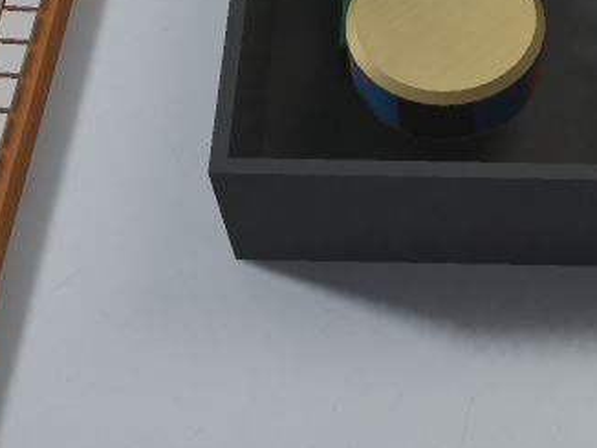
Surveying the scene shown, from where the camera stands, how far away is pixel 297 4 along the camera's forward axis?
619mm

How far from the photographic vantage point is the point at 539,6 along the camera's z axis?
20.87 inches

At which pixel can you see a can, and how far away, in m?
[445, 42], 0.523 m

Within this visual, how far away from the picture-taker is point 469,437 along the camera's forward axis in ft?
1.672

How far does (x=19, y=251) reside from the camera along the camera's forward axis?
1.876ft
